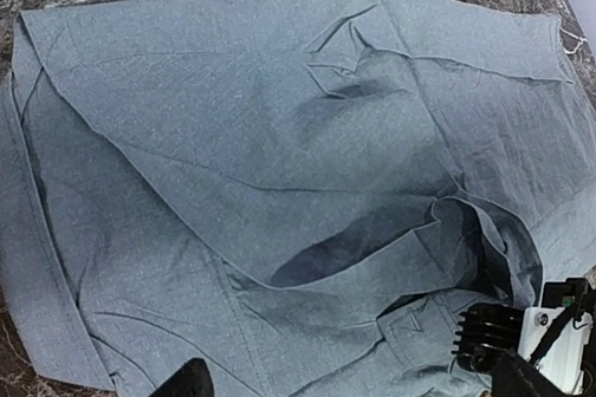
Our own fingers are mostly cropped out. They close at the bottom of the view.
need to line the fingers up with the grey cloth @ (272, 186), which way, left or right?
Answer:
left
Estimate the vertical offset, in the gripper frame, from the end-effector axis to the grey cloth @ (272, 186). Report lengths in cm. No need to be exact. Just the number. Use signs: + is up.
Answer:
-2
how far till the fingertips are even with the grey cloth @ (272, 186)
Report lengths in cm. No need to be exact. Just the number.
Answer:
15
